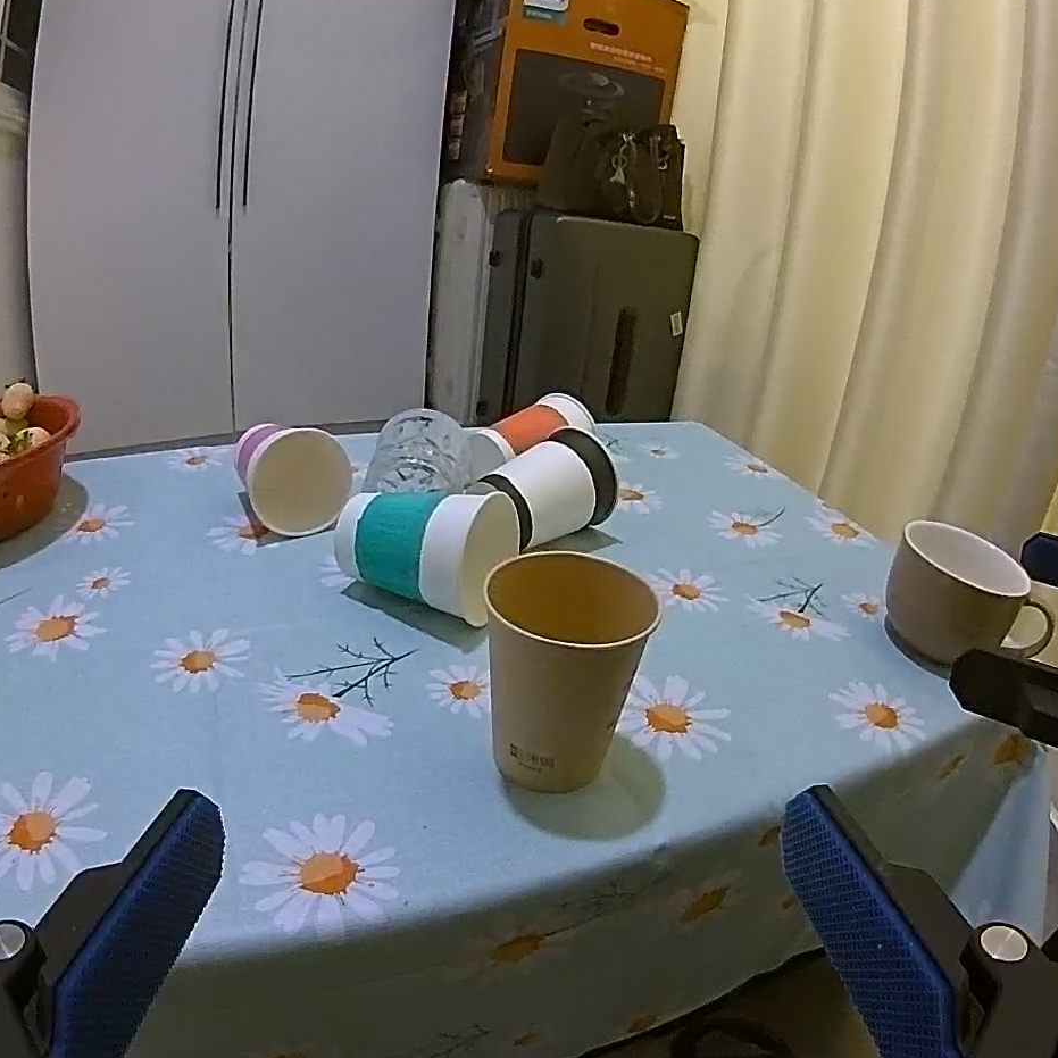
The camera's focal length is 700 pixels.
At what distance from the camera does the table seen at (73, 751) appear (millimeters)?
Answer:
280 mm.
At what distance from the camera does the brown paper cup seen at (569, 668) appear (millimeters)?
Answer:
253 mm.
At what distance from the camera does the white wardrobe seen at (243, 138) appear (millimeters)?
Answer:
1275 mm.
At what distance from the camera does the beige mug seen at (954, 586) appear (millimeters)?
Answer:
371 mm.
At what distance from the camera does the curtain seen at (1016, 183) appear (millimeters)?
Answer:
639 mm.
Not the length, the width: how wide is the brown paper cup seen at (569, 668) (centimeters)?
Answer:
5.7 cm.
